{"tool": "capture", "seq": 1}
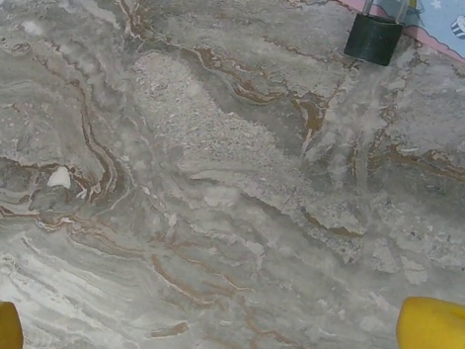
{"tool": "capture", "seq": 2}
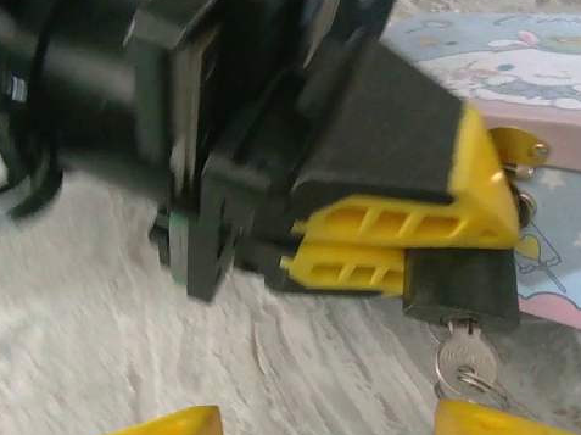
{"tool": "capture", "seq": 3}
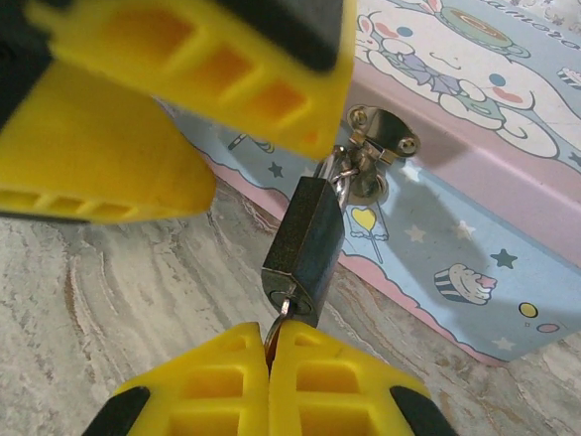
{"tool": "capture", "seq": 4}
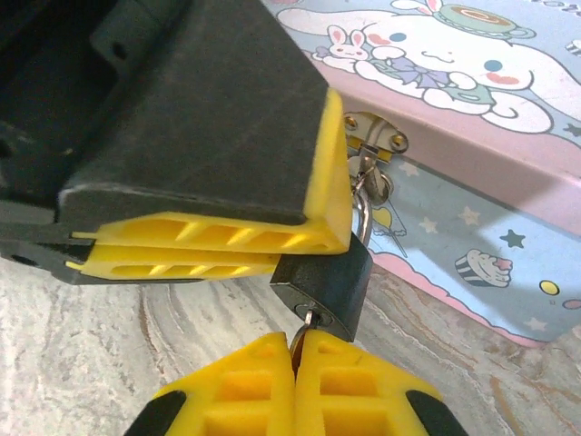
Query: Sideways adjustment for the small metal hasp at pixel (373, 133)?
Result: 2.4 centimeters right
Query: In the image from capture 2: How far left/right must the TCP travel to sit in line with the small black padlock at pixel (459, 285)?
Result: 3.5 centimeters right
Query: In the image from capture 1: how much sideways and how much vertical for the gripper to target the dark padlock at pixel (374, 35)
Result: 11.3 centimeters right, 4.6 centimeters up
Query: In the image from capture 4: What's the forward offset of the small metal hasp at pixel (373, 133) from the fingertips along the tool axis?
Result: approximately 4.1 centimeters
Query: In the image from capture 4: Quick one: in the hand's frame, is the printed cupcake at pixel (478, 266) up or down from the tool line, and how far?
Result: 0.6 centimeters up
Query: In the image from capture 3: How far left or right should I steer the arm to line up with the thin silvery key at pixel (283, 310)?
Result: 0.3 centimeters right
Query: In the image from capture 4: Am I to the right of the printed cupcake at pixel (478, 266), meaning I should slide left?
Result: no
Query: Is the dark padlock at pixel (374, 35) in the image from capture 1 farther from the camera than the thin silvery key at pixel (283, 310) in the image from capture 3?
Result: yes
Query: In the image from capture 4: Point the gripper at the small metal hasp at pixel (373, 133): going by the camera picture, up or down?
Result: up
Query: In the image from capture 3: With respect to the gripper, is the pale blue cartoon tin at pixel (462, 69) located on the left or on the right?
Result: right
